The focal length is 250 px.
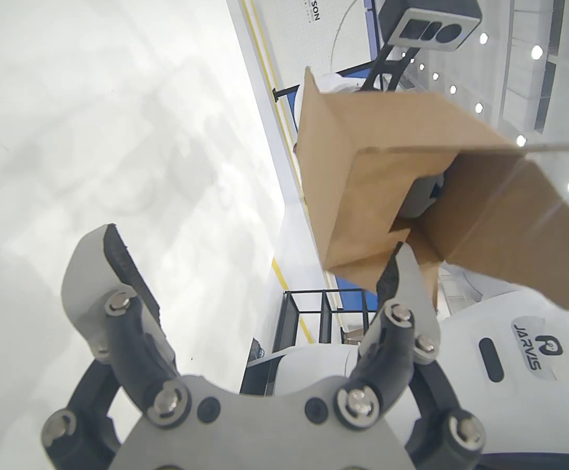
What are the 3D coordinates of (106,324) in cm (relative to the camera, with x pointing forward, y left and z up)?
(6.5, 4.9, -2.5)

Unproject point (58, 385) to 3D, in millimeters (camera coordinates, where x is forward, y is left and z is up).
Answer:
(164, 165, -111)

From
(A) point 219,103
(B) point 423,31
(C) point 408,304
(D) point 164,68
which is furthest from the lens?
(A) point 219,103

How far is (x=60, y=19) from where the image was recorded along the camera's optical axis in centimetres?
18.3

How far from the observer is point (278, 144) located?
3125mm

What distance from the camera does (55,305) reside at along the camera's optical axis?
169 millimetres

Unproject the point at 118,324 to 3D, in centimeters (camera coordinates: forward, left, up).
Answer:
(6.5, 4.5, -2.4)

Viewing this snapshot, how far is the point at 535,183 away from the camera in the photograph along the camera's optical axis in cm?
11.1

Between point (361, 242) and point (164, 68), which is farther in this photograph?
point (164, 68)

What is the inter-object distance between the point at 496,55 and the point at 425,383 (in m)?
6.244

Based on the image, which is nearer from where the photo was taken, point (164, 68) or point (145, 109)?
point (145, 109)

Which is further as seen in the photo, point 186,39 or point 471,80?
point 471,80

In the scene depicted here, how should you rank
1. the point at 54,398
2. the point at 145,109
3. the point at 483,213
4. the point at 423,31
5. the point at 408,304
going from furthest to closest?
the point at 145,109 → the point at 423,31 → the point at 54,398 → the point at 483,213 → the point at 408,304

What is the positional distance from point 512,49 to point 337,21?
3514mm

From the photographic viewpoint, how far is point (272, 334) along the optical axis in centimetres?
216.6

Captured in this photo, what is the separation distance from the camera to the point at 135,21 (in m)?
0.266

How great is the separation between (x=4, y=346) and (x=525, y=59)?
5902 mm

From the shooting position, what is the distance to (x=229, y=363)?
40.4 cm

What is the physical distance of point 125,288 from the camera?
75 mm

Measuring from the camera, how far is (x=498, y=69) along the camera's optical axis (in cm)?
420.8

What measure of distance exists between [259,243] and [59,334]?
1.424 ft

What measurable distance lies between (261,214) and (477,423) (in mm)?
571

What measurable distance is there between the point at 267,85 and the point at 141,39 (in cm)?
298.4
